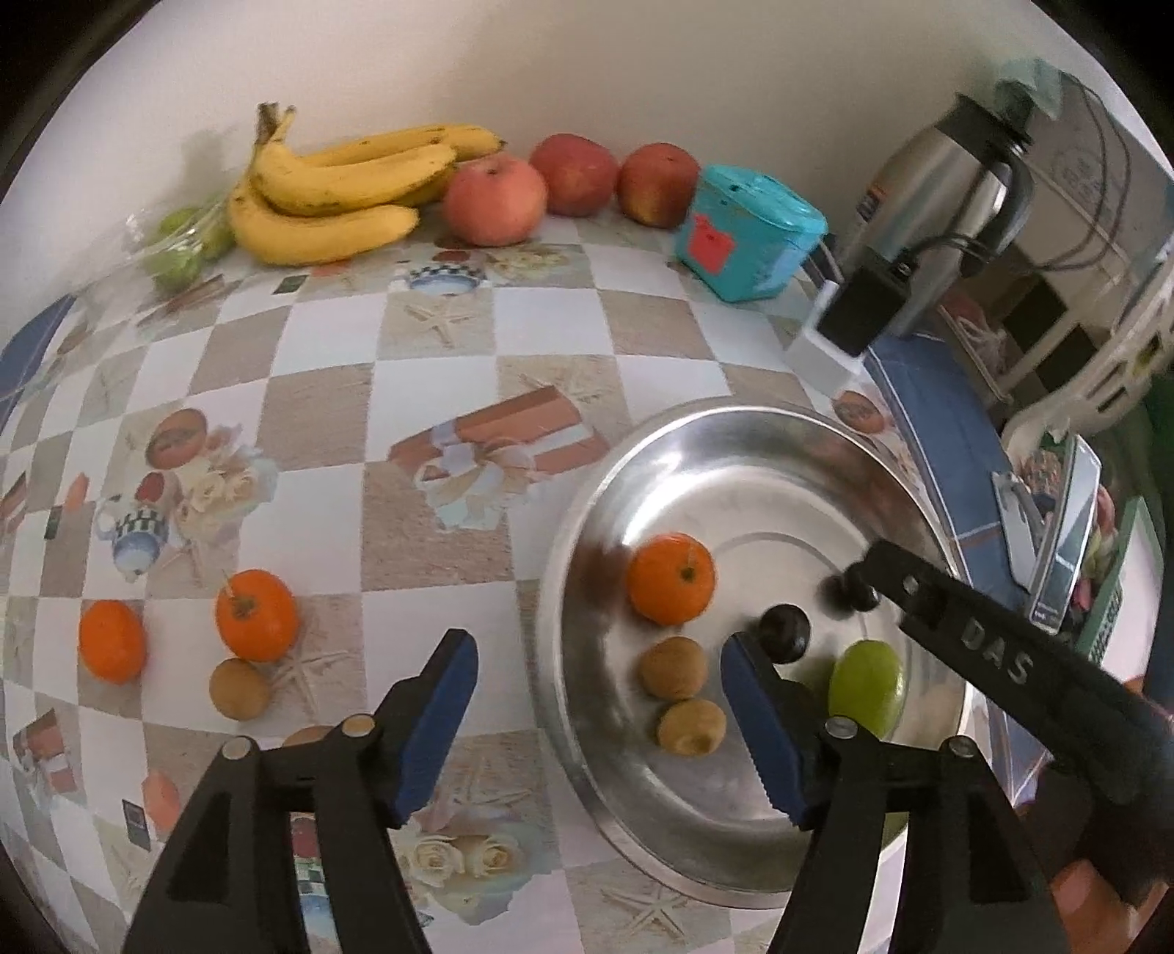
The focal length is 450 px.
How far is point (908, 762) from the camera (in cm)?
6.3
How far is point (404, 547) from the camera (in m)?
0.178
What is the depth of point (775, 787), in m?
0.072
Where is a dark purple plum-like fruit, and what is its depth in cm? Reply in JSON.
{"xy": [784, 633], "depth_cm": 17.4}
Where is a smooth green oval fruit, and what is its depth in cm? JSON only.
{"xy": [866, 687], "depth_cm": 15.9}
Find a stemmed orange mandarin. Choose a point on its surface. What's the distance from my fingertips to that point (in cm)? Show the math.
Where the fingertips would meet: at (594, 634), depth: about 13.1 cm
Stemmed orange mandarin: at (670, 578), depth: about 16.6 cm
Forward = object depth - fingertip depth = 16.6 - 13.1 = 3.5 cm
Right of the fingertips: about 2.8 cm
Down from the fingertips: about -1.2 cm
Distance = sqrt(forward^2 + right^2 + down^2) = sqrt(3.5^2 + 2.8^2 + (-1.2)^2) = 4.6 cm
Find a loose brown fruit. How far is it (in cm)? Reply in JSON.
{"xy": [239, 688], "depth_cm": 12.2}
